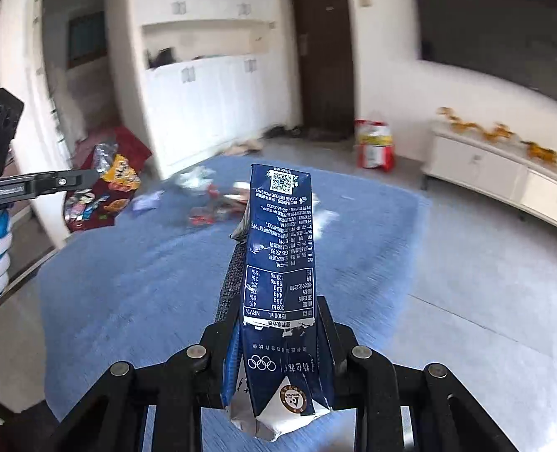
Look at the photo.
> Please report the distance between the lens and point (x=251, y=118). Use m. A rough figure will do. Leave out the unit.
2.5
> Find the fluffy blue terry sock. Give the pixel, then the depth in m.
no fluffy blue terry sock in this image
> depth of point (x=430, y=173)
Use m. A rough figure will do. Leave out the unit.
1.3
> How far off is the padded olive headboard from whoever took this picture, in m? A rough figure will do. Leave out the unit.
no padded olive headboard in this image
